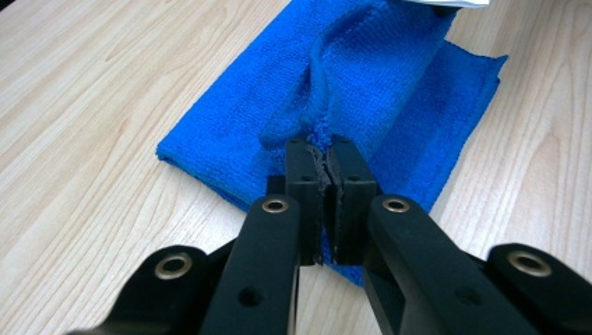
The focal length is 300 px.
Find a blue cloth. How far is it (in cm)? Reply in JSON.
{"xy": [351, 70], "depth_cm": 12.7}
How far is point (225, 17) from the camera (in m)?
0.240
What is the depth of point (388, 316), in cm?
6.6
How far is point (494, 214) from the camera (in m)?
0.135
